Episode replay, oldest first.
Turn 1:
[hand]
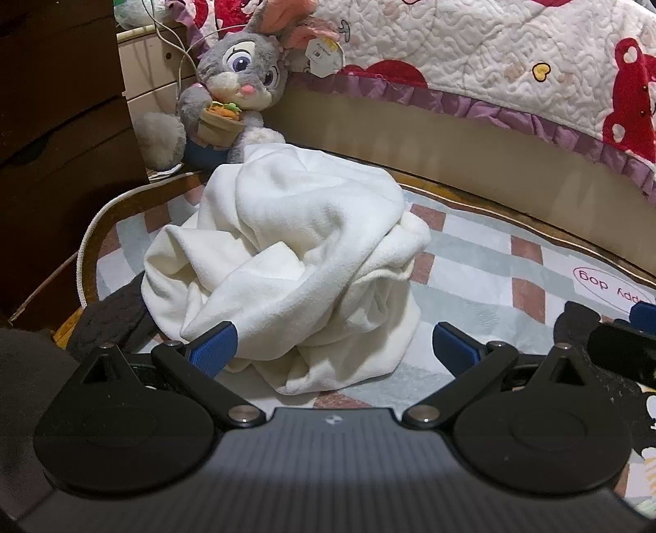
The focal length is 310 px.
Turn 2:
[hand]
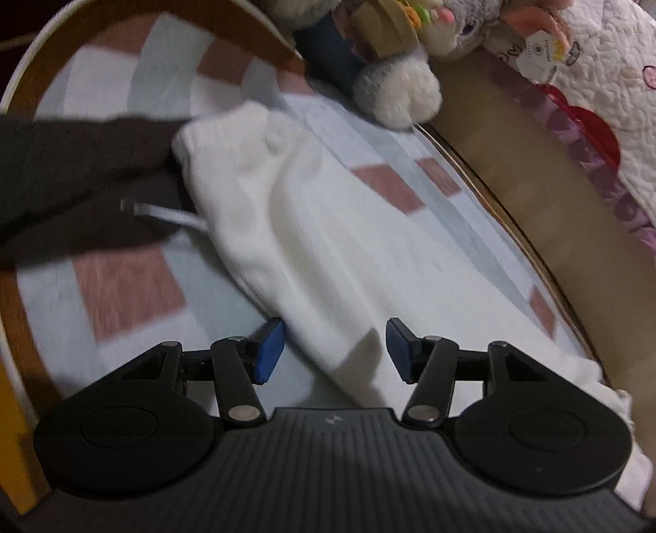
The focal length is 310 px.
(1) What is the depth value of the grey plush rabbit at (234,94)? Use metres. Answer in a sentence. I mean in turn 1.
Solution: The depth at the grey plush rabbit at (234,94) is 0.524 m.
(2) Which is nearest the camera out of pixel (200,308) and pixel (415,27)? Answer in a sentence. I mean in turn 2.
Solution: Of pixel (415,27) and pixel (200,308), the one nearer the lens is pixel (200,308).
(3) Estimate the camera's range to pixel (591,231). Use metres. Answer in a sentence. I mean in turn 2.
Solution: Along the camera's viewing axis, pixel (591,231) is 0.377 m out.
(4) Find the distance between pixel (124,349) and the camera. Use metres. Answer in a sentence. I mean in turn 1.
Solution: Relative to the camera, pixel (124,349) sits at a depth of 0.305 m.
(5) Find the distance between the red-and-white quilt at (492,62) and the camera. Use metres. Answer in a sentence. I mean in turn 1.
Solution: The range from the camera to the red-and-white quilt at (492,62) is 0.412 m.
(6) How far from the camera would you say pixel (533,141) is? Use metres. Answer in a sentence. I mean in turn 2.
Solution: Looking through the camera, pixel (533,141) is about 0.414 m away.
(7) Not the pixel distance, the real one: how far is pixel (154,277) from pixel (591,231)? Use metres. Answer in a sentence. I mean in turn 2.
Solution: Pixel (154,277) and pixel (591,231) are 0.579 m apart.
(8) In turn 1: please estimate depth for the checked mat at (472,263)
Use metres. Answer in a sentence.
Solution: The checked mat at (472,263) is at a depth of 0.457 m.
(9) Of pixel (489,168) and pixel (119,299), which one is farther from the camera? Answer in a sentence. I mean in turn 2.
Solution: Seen from the camera, of pixel (119,299) and pixel (489,168) the further one is pixel (489,168).
